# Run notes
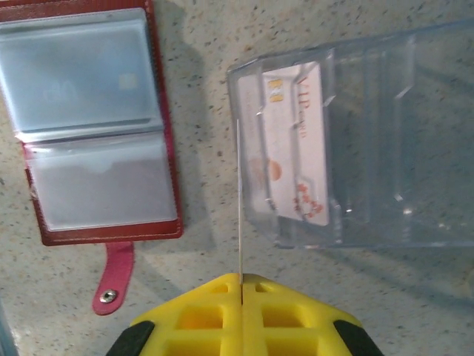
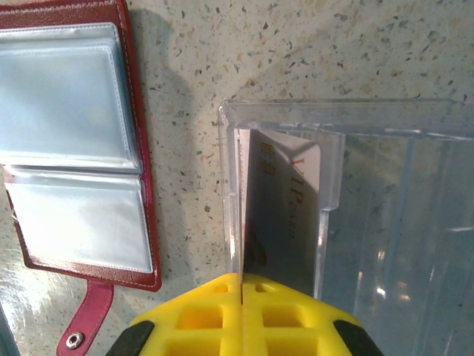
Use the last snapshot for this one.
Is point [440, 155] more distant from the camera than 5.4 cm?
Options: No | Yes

Yes

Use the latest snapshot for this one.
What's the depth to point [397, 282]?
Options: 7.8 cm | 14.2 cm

14.2 cm

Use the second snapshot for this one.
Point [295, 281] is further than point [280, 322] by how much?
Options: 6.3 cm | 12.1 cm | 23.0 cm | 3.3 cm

3.3 cm

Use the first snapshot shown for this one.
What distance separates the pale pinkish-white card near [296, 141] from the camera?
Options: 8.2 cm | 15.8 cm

15.8 cm

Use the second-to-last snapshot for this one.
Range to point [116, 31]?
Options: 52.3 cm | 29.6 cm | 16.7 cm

16.7 cm

